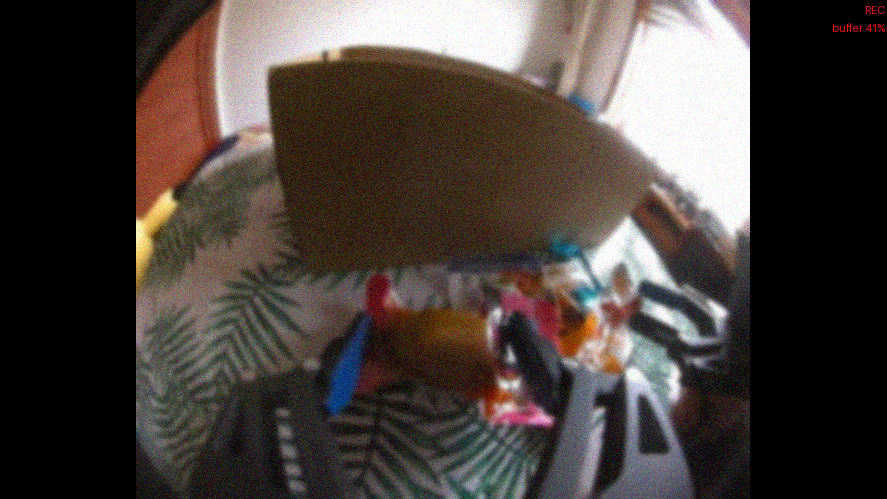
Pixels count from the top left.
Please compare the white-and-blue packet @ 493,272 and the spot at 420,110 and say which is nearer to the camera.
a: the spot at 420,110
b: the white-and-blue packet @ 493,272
a
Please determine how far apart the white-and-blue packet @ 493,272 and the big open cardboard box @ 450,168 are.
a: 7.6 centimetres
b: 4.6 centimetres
a
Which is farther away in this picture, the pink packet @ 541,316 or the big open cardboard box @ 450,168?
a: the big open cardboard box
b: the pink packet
b
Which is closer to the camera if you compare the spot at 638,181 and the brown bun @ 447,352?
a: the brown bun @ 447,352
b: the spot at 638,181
a
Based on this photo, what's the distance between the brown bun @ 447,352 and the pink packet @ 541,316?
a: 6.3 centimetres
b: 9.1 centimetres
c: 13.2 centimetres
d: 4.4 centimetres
a
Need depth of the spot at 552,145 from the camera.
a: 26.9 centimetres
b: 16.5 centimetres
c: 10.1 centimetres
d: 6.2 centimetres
c
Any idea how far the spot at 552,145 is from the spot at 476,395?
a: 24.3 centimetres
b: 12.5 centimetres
b
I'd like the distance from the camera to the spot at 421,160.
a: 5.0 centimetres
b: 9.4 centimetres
b
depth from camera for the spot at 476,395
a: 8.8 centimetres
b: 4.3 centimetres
a
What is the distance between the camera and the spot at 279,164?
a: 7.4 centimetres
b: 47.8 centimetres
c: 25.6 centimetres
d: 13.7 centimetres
a
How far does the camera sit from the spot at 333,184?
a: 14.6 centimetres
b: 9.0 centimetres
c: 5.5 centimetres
b
